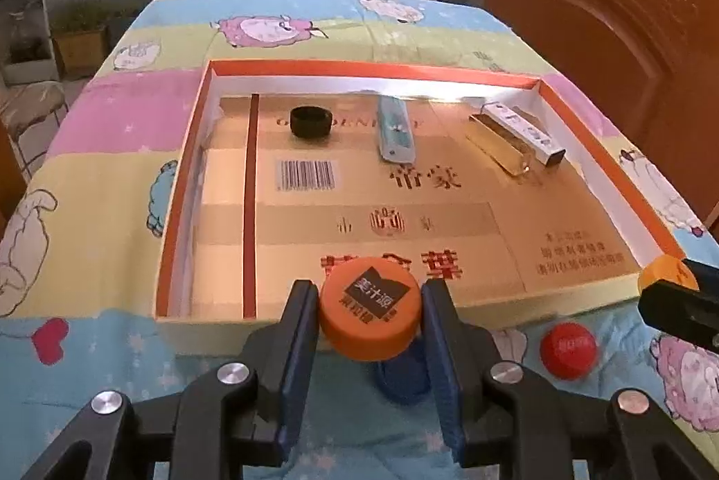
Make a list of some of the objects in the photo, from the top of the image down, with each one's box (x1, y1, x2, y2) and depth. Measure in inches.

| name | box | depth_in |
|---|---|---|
| light blue plastic object | [378, 96, 416, 164] | 11.0 |
| small white box | [482, 102, 565, 166] | 12.4 |
| black bottle cap | [290, 105, 332, 140] | 11.4 |
| red bottle cap | [540, 321, 597, 380] | 7.2 |
| blue bottle cap | [372, 338, 430, 406] | 6.6 |

